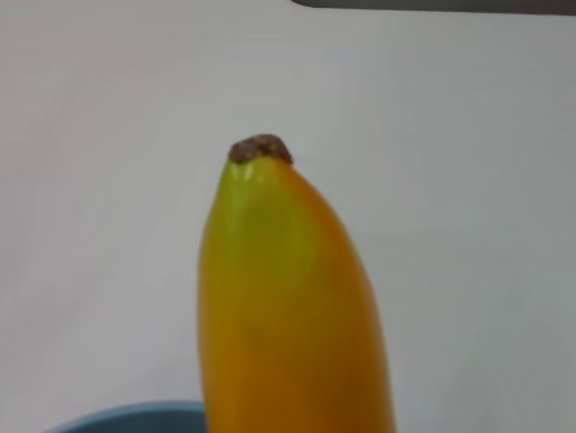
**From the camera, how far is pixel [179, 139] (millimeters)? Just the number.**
481

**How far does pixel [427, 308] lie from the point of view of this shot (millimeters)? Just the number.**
341

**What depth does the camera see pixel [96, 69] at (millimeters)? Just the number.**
570

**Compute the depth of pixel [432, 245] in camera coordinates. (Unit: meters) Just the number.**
0.367

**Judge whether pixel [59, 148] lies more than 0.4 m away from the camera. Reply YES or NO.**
YES

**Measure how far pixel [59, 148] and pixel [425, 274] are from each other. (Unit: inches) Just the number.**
10.5

